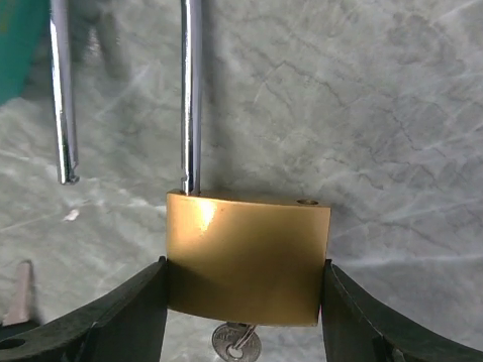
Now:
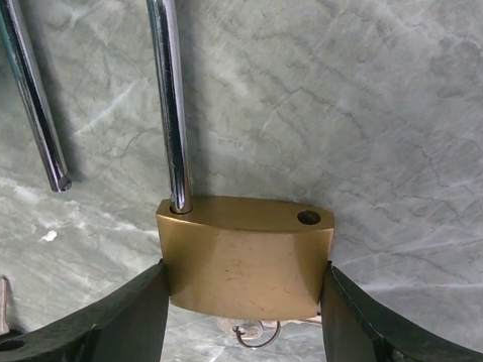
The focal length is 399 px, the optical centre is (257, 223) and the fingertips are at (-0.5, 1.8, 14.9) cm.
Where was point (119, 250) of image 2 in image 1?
[132, 228]
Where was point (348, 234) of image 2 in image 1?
[337, 203]
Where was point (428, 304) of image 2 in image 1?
[423, 280]
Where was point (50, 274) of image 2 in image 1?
[69, 257]
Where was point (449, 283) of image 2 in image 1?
[438, 256]
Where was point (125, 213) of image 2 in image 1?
[139, 188]
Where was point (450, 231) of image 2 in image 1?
[430, 197]
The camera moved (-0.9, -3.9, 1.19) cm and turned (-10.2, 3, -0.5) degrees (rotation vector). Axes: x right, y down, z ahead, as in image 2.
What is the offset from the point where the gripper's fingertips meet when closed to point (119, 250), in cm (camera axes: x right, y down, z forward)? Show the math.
In image 1: (132, 228)
Lens distortion: small
With the camera's turn undone = (132, 228) rotated by (10.2, -3, 0.5) degrees = (107, 155)
Parallax in y = 155 − 250 = -95 px
Pixels from centre = 155 − 223 = -68 px
Depth = (focal length × move down − pixels from centre × move ahead) ÷ parallax = (399 × (-3.9) − (-68) × 1.19) ÷ (-95) = (-1556.1 − (-80.92)) ÷ (-95) = -1475.18 ÷ (-95) = 15.5 cm
Right of the camera = (x − centre x) × depth ÷ focal length = (119 − 257) × 15.5 ÷ 399 = -5.4 cm
Down from the camera = (y − centre y) × depth ÷ focal length = (250 − 223) × 15.5 ÷ 399 = 1.0 cm
Offset = (right, down, depth) − fingertips = (-5.4, 1.0, 15.5) − (-0.5, 1.8, 14.9) = (-4.9, -0.8, 0.6) cm
Between the fingers? maybe
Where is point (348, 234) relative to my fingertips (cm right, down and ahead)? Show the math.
In image 1: (337, 203)
Lens distortion: small
With the camera's turn undone = (337, 203) rotated by (10.2, -3, 0.5) degrees = (318, 132)
Parallax in y = 132 − 234 = -102 px
Pixels from centre = 132 − 223 = -91 px
Depth = (focal length × move down − pixels from centre × move ahead) ÷ parallax = (399 × (-3.9) − (-91) × 1.19) ÷ (-102) = (-1556.1 − (-108.29)) ÷ (-102) = -1447.81 ÷ (-102) = 14.2 cm
Right of the camera = (x − centre x) × depth ÷ focal length = (348 − 257) × 14.2 ÷ 399 = 3.2 cm
Down from the camera = (y − centre y) × depth ÷ focal length = (234 − 223) × 14.2 ÷ 399 = 0.4 cm
Offset = (right, down, depth) − fingertips = (3.2, 0.4, 14.2) − (-0.5, 1.8, 14.9) = (3.7, -1.4, -0.7) cm
Between the fingers? maybe
